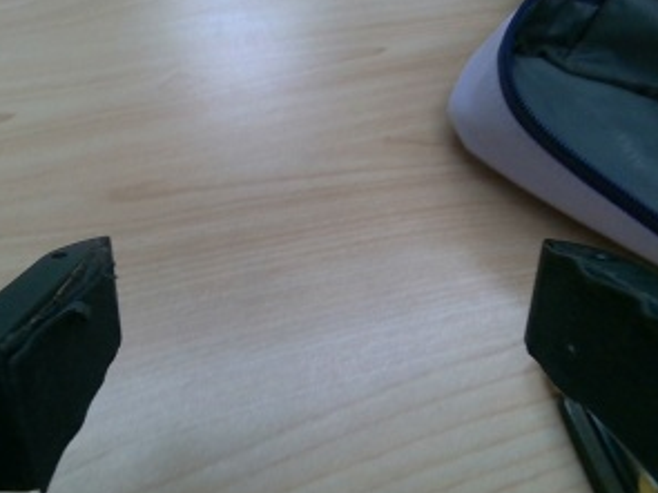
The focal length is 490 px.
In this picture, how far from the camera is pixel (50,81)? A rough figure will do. About 203 mm.
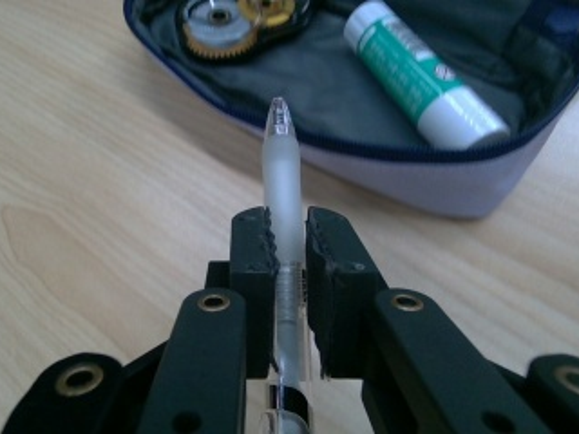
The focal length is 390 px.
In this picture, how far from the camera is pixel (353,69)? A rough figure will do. About 210 mm.
